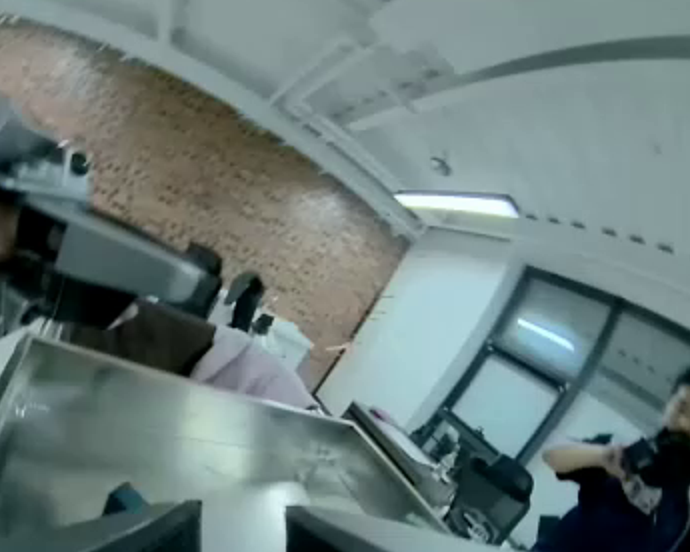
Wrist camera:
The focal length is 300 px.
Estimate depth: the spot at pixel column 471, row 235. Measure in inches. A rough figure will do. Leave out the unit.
138
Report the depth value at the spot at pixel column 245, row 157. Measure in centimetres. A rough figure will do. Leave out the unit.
306
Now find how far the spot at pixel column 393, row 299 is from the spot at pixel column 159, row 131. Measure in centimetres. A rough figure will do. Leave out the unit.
315
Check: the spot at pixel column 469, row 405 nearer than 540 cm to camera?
Yes
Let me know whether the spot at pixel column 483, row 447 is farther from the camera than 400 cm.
No
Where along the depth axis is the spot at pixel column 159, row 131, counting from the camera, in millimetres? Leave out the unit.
2592
